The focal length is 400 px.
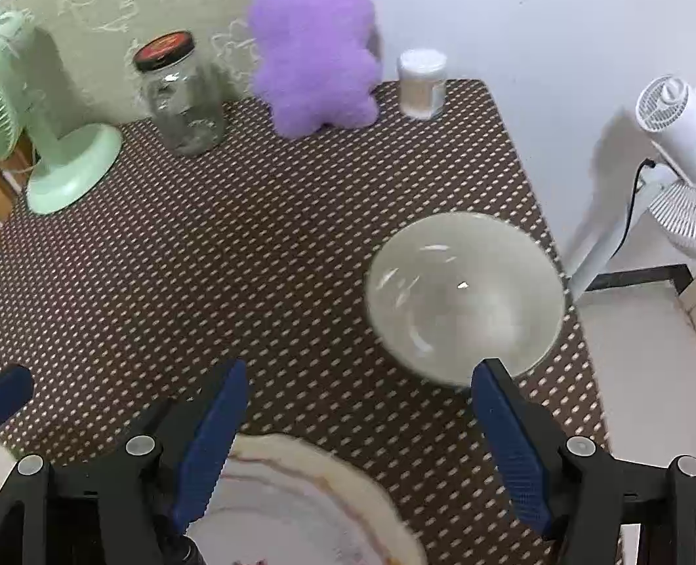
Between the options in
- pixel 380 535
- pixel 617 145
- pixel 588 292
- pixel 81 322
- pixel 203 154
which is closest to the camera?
pixel 380 535

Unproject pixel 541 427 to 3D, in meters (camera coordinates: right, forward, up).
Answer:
(0.044, 0.081, -0.034)

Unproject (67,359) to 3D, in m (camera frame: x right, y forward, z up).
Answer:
(-0.268, 0.315, -0.077)

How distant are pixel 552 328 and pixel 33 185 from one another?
63.9cm

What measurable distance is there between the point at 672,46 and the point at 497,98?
32.5 centimetres

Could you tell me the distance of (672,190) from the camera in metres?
0.440

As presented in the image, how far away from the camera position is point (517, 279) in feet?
0.859

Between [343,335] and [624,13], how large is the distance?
0.568 meters

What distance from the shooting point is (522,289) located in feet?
0.851

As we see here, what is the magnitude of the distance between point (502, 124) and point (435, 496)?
1.304 ft

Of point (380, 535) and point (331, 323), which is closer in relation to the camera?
point (380, 535)

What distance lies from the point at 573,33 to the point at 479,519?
57.7 centimetres

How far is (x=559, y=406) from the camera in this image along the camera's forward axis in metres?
0.259

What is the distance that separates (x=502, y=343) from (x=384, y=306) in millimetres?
88

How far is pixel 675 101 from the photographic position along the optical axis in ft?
1.093

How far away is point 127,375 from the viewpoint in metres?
0.303

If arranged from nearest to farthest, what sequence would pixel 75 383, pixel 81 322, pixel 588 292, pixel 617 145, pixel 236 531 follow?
pixel 236 531
pixel 75 383
pixel 81 322
pixel 617 145
pixel 588 292

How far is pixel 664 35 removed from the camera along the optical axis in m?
0.380

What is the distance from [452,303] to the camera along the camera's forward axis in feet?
0.940

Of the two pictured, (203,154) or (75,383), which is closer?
(75,383)

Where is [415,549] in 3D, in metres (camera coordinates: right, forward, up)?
(0.037, 0.190, -0.151)

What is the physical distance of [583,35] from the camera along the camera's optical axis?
0.414 metres

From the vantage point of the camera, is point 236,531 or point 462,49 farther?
point 462,49
